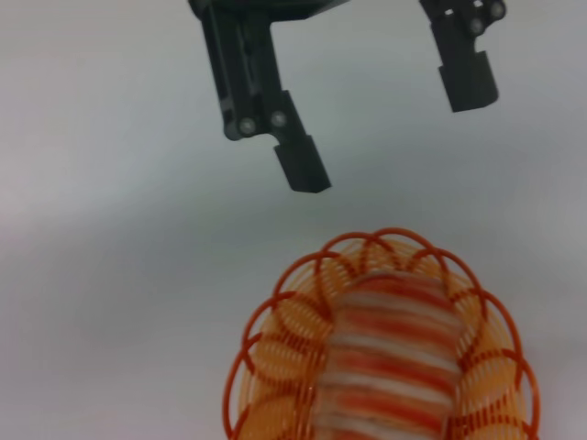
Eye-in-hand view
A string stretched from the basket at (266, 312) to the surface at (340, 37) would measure 194 millimetres.
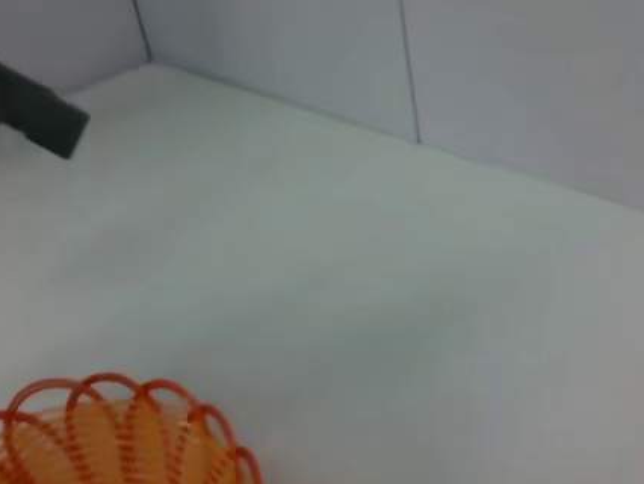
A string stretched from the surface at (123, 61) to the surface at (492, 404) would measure 628 millimetres.
